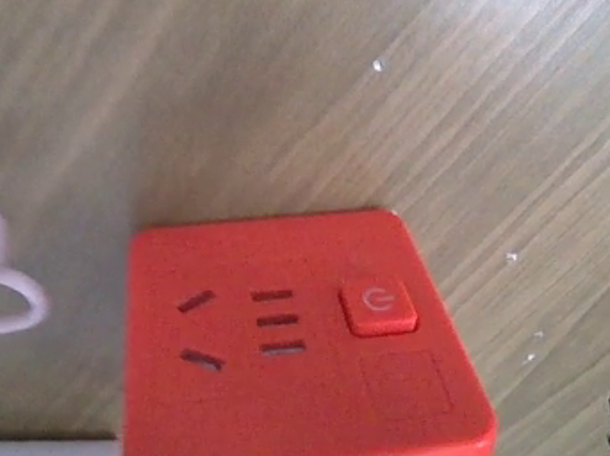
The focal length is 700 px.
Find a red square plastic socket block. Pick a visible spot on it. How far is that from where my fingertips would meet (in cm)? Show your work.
Where the fingertips would meet: at (288, 377), depth ≈ 9.5 cm
Red square plastic socket block: at (307, 403), depth ≈ 11.3 cm
Forward = object depth - fingertip depth = 11.3 - 9.5 = 1.8 cm
Right of the fingertips ≈ 0.3 cm
Down from the fingertips ≈ 1.0 cm
Straight-line distance = √(forward² + right² + down²) = √(1.8² + 0.3² + 1.0²) = 2.1 cm
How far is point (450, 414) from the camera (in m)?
0.111
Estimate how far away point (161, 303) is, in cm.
13.0
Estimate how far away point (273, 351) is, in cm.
12.1
